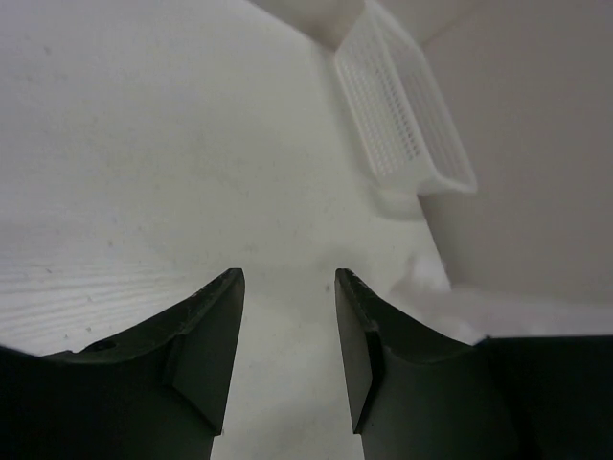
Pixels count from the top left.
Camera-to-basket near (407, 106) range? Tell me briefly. Approximately 56.5 cm.
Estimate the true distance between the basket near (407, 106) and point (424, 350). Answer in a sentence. I'd say 56.0 cm.
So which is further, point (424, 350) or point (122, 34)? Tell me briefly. Farther: point (122, 34)
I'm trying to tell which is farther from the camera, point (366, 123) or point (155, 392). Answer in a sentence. Point (366, 123) is more distant.
